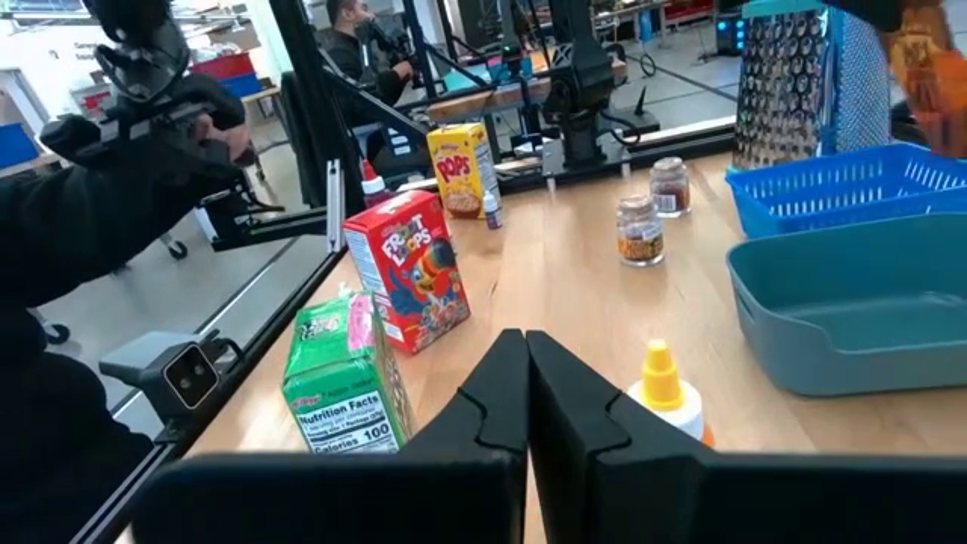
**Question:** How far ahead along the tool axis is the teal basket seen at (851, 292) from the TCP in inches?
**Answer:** 8.4 in

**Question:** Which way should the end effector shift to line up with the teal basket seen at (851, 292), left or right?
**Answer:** right

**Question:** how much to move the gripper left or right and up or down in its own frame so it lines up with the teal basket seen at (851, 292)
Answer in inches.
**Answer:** right 9.6 in and down 3.0 in

